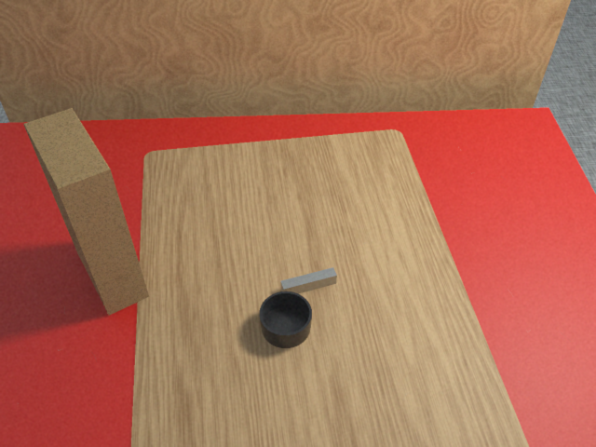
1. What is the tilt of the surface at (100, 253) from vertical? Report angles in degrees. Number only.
0
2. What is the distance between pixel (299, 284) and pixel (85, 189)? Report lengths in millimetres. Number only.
296
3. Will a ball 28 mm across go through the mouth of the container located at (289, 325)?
yes
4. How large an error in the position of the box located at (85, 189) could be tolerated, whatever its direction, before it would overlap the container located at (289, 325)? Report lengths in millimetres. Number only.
153
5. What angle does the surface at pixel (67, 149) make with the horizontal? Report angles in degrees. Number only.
0
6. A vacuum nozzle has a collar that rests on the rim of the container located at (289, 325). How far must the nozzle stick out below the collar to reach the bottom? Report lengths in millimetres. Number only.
26
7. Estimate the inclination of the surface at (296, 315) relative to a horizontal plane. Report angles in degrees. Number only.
1
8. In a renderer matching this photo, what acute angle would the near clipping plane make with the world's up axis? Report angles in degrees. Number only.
48
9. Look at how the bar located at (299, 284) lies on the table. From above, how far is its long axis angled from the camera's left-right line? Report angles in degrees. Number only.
18
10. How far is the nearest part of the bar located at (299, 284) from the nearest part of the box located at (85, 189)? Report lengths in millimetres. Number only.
173
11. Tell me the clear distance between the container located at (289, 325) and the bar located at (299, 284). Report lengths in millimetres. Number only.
13
